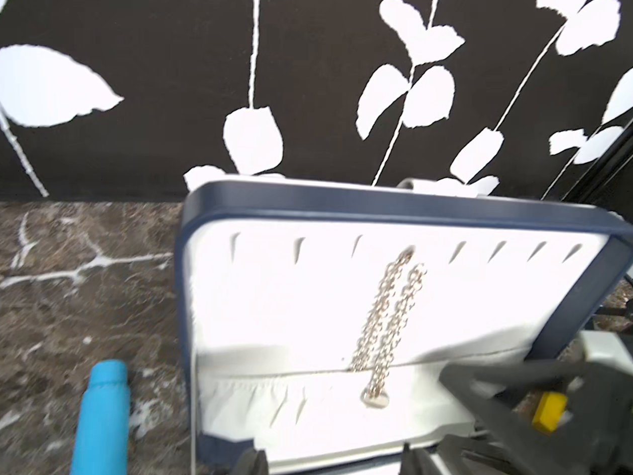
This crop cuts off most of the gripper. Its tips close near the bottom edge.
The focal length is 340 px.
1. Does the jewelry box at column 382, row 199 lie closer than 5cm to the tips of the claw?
No.
